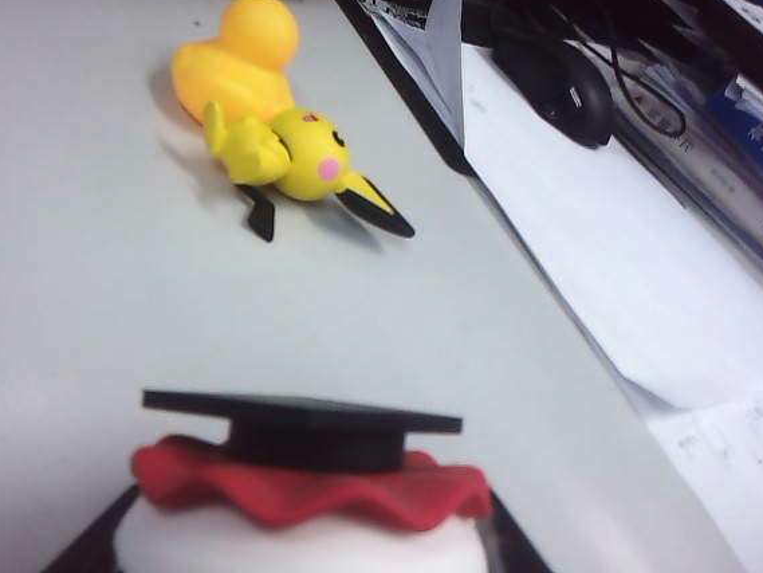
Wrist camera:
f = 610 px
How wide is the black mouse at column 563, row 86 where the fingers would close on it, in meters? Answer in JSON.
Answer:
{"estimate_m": 0.052}
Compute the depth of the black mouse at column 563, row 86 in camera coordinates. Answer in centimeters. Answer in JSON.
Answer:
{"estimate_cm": 41.8}
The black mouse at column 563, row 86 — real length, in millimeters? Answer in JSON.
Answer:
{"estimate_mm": 112}
